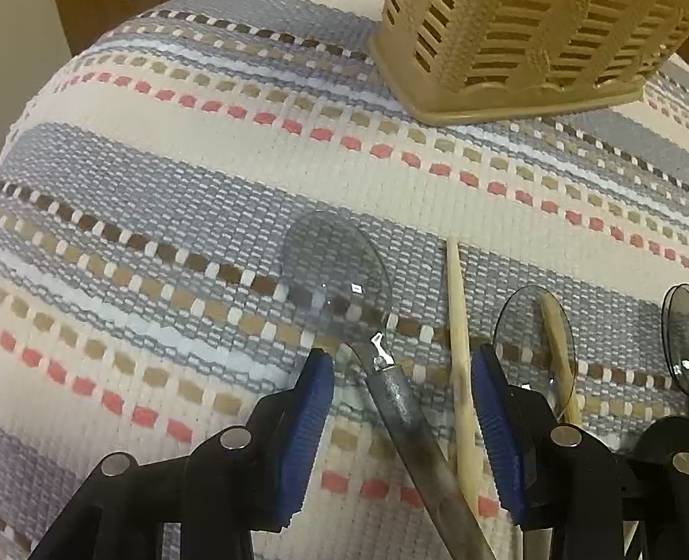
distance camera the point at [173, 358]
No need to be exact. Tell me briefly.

Somewhere near 13 cm.

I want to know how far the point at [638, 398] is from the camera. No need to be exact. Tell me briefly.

It's about 14 cm away.

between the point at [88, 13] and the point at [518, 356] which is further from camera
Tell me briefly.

Farther: the point at [88, 13]

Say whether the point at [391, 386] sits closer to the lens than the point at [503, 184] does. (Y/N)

Y.

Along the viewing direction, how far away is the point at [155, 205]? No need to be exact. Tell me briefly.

Estimated at 15 cm.

